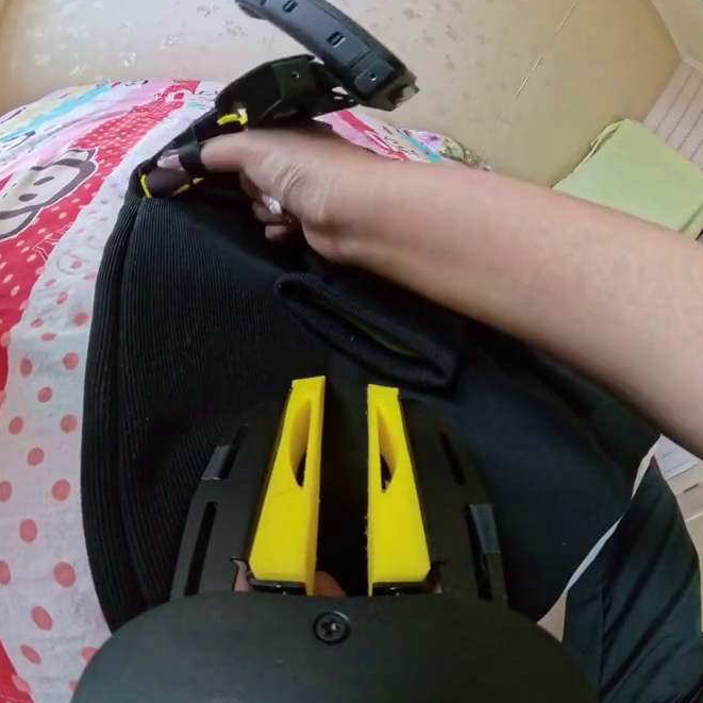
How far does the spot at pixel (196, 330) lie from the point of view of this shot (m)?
The camera is 0.138 m from the spot at pixel (196, 330).

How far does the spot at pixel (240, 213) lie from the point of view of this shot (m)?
The camera is 0.224 m from the spot at pixel (240, 213).

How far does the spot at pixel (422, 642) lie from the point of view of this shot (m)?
The camera is 0.036 m from the spot at pixel (422, 642).

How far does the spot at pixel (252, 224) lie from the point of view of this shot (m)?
The camera is 0.221 m from the spot at pixel (252, 224).

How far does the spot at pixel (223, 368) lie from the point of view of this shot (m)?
The camera is 0.135 m from the spot at pixel (223, 368).

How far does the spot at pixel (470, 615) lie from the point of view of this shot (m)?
The camera is 0.040 m from the spot at pixel (470, 615).

